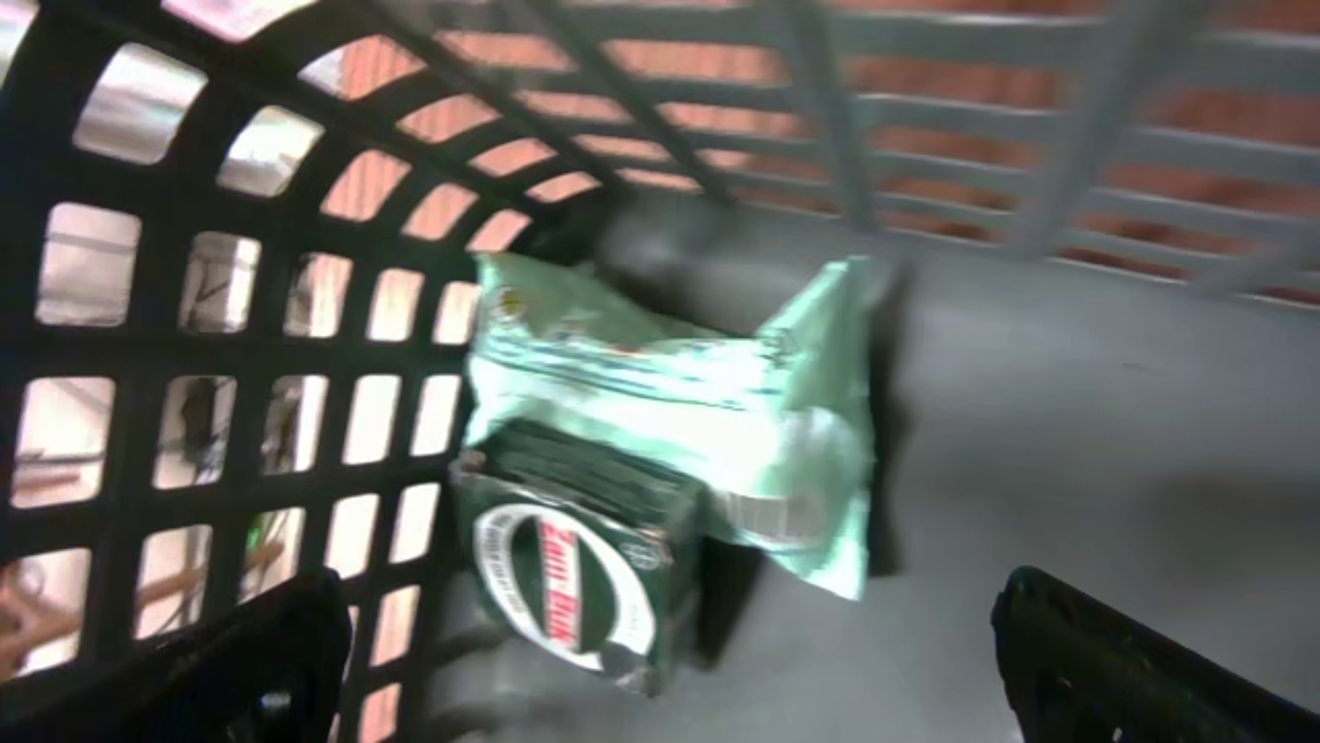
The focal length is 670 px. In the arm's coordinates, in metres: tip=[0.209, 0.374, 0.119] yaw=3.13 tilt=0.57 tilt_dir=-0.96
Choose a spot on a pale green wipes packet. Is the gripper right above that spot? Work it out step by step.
Pale green wipes packet: pixel (739, 409)
Going straight down, the gripper lands at: (761, 514)
Error right in the image ≈ -0.003 m
Error up in the image ≈ 0.025 m
Image right, in the arm's axes = (cos(yaw), sin(yaw)) = (cos(3.13), sin(3.13)) = (-1.000, 0.012)
Image up, in the arm's axes = (-sin(yaw), cos(yaw)) = (-0.012, -1.000)
Move = error right × image right + error up × image up = -0.003 × (-1.000, 0.012) + 0.025 × (-0.012, -1.000) = (0.003, -0.025) m
New position = tip + move = (0.209, 0.374) + (0.003, -0.025) = (0.212, 0.349) m
Length of the move = √(0.003² + (-0.025)²) = 0.025 m
Lined up (within 0.02 m)? 0.025 ≥ 0.02, so no
